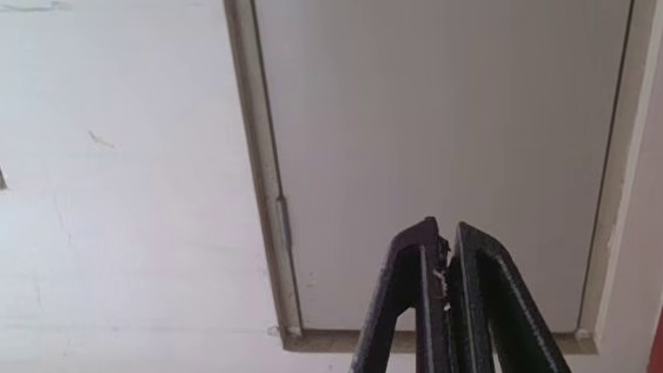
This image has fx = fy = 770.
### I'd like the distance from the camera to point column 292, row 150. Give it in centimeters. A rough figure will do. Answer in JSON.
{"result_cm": 119}

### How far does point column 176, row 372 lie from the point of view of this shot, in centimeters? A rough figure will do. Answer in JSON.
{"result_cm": 148}

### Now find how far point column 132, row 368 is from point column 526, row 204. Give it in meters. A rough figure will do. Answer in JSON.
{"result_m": 0.82}

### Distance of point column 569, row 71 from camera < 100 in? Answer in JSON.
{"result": true}

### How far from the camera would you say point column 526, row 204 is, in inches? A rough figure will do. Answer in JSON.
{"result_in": 47}

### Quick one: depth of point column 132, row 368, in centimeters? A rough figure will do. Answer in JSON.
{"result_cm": 149}

